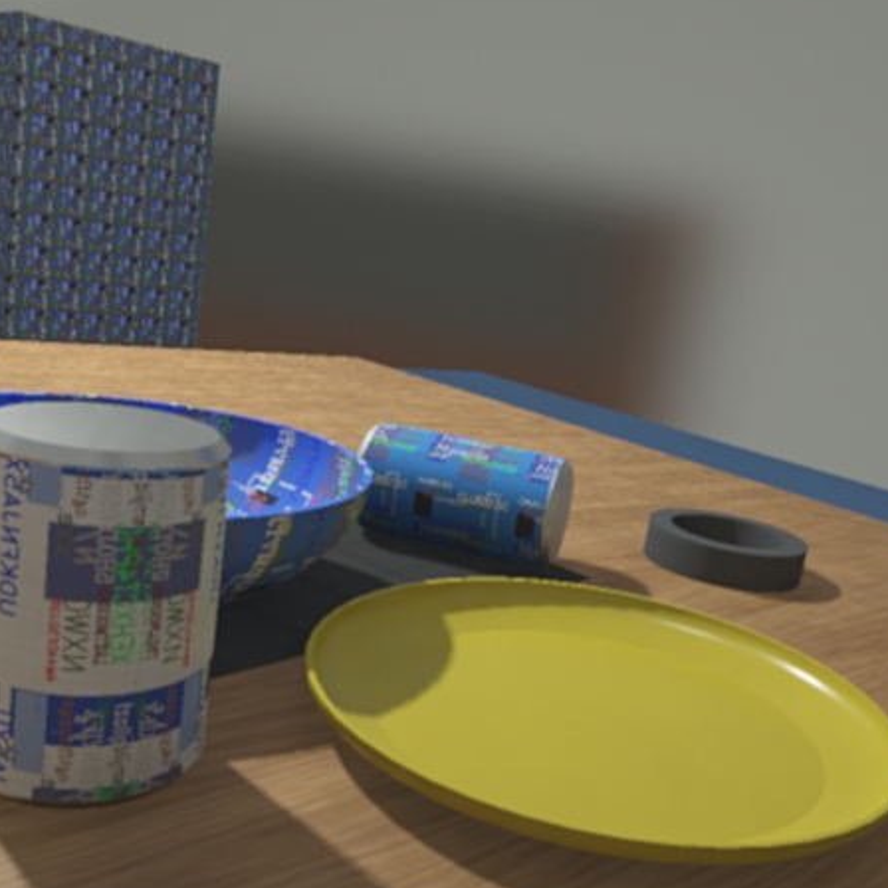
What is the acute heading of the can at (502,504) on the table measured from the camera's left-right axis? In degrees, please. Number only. 18
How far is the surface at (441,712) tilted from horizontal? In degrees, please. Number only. 0
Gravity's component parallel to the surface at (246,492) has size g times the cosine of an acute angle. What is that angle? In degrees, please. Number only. 46
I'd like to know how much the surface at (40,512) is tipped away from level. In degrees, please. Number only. 90
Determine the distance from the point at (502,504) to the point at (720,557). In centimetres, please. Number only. 15
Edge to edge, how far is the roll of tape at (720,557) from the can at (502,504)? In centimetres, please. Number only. 6
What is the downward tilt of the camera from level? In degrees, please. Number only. 11
